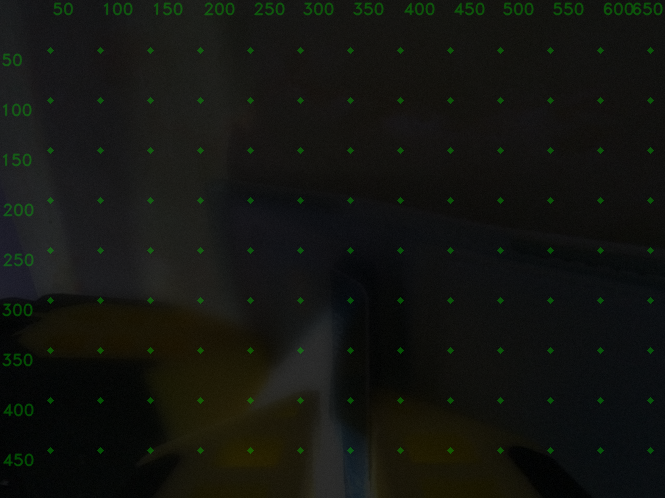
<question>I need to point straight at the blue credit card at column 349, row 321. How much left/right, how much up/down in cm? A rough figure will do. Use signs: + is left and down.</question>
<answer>(0, -2)</answer>
